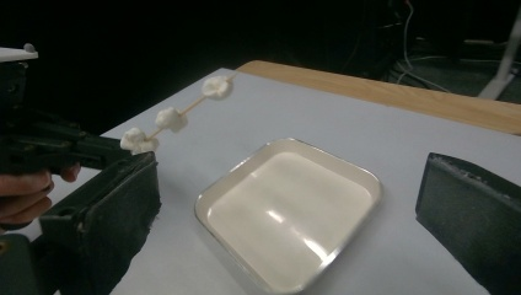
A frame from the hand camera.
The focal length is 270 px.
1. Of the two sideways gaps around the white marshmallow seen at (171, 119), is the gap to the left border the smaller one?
Yes.
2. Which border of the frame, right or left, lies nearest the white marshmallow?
Left.
